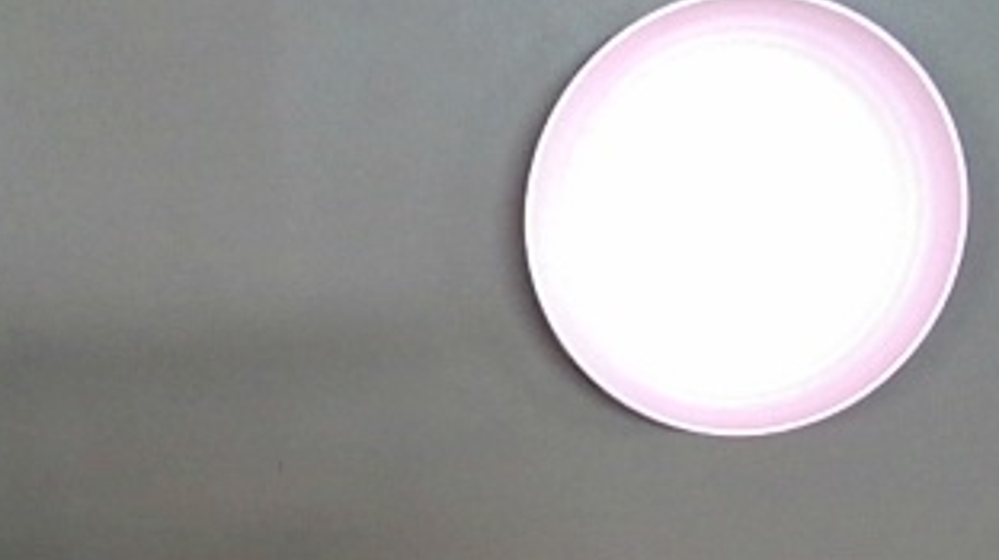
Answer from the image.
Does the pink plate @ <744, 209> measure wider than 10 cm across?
yes
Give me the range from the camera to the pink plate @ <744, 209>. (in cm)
56.6 cm
